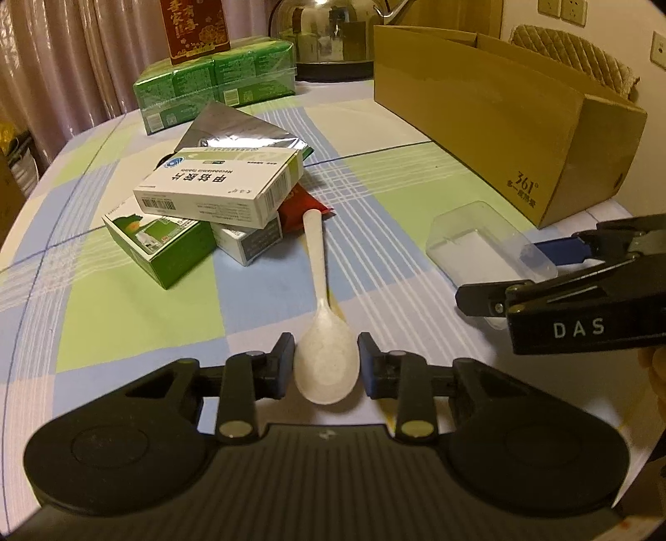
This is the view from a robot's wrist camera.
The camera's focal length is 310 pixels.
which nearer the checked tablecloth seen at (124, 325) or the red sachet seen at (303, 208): The checked tablecloth
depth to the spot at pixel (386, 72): 36.9 cm
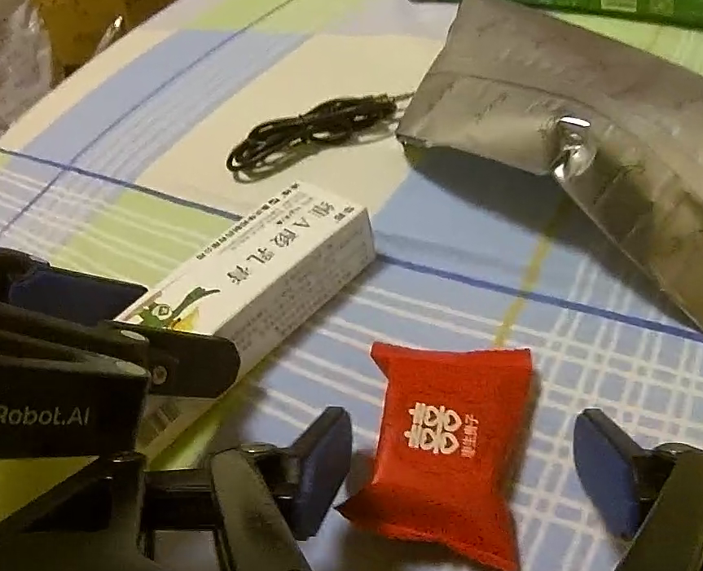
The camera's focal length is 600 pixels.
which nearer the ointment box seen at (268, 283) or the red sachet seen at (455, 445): The red sachet
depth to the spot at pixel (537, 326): 18.9 cm
